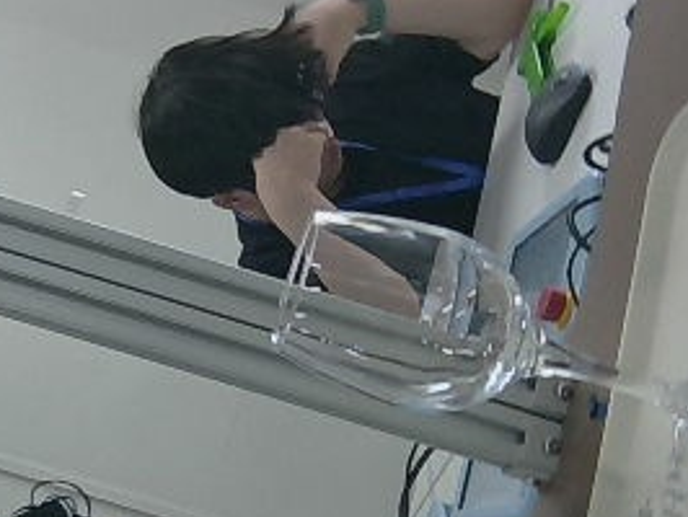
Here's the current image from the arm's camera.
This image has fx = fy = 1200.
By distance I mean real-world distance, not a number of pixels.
Euclidean point (200, 267)–point (557, 96)	63.8 cm.
Euclidean point (678, 96)–point (296, 148)	73.9 cm.
Euclidean point (451, 117)–point (415, 285)	112.6 cm.
point (296, 148) depth value	139.4 cm.
